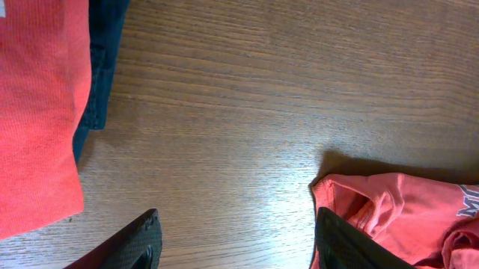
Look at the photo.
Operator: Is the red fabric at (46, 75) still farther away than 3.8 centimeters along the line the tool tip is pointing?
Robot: no
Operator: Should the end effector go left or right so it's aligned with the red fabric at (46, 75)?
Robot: left
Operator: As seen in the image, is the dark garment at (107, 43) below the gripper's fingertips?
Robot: no
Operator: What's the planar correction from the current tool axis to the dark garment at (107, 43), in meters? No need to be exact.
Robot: left: 0.08 meters; up: 0.06 meters
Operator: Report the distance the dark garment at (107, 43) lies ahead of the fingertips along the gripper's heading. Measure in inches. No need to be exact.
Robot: 3 inches
